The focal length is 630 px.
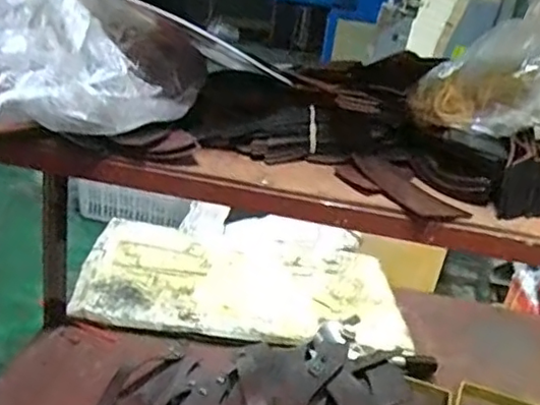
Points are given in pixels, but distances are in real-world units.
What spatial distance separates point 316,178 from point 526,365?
0.644m

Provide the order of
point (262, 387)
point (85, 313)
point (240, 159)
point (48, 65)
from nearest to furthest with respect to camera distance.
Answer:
point (48, 65) < point (240, 159) < point (262, 387) < point (85, 313)

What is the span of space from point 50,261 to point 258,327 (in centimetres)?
33.8

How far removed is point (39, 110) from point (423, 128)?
1.036ft

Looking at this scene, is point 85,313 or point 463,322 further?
point 463,322

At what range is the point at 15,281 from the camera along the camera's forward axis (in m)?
1.568

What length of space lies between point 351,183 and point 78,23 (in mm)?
252

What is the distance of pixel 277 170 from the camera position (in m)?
0.551

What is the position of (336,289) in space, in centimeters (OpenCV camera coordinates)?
(11.5, 15.5, 111.3)

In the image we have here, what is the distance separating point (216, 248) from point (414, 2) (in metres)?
1.971

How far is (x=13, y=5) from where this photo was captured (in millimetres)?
508

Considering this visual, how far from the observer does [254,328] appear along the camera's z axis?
0.982 meters

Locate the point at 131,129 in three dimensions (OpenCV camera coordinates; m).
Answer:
(-0.114, -0.059, 0.515)

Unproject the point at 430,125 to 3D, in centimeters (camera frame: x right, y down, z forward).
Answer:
(13.4, -6.3, 54.6)

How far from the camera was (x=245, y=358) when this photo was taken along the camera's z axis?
765mm

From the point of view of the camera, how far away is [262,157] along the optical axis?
0.565m

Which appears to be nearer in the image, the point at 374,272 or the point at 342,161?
the point at 342,161

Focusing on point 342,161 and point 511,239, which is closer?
point 511,239

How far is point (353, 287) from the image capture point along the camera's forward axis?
113.5 centimetres

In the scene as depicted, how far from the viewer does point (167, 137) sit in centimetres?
54.0

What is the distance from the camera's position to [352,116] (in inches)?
22.73

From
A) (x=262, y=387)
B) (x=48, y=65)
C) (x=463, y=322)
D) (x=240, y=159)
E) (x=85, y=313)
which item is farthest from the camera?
(x=463, y=322)

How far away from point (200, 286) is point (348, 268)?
0.966 feet
